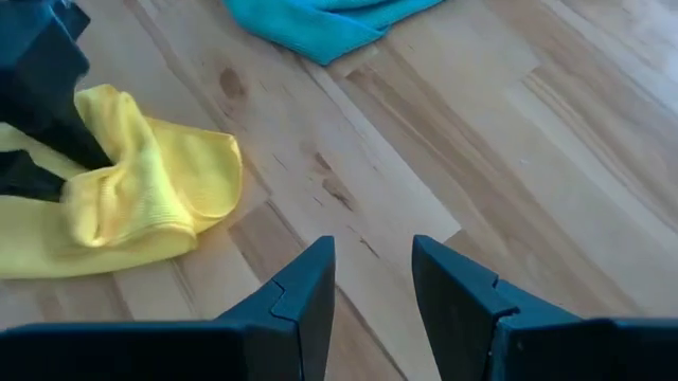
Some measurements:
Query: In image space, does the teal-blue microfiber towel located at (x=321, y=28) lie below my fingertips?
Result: no
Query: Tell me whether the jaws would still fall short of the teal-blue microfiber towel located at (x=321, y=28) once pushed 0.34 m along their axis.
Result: no
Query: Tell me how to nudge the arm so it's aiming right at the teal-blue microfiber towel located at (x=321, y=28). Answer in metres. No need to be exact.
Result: 0.03 to the left and 0.08 up
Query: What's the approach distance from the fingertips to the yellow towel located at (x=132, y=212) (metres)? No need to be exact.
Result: 0.11
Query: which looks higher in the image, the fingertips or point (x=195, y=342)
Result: the fingertips
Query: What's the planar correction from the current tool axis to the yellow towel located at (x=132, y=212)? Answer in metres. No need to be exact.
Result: 0.15 to the left and 0.04 down
